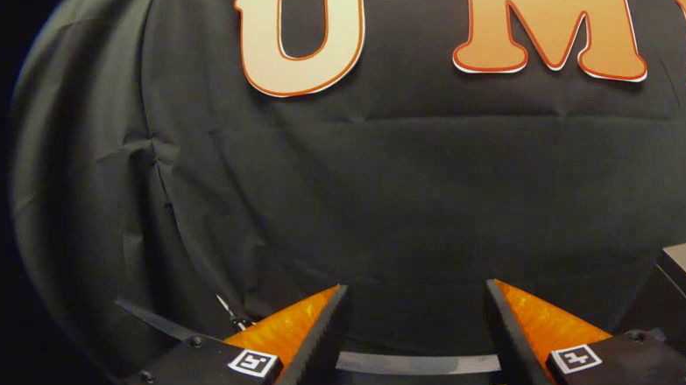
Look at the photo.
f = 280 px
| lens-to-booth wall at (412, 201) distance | 47.2 cm |
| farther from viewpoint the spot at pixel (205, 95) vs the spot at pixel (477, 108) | the spot at pixel (205, 95) |
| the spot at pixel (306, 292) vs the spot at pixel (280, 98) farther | the spot at pixel (306, 292) |
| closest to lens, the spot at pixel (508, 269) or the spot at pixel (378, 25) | the spot at pixel (378, 25) |
